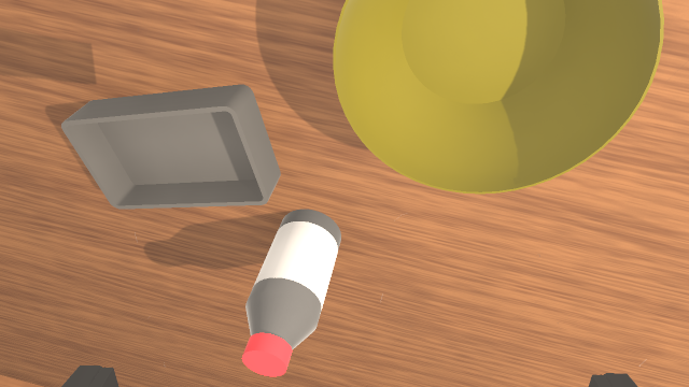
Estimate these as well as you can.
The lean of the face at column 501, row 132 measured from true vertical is 33°.
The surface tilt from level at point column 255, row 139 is 90°.
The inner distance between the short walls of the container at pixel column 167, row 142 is 5 inches.
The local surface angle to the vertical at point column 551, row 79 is 37°.
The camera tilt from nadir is 41°.
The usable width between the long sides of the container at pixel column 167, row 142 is 3 inches.
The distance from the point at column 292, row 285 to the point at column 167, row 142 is 6 inches.
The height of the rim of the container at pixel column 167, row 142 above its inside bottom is 1 inch.
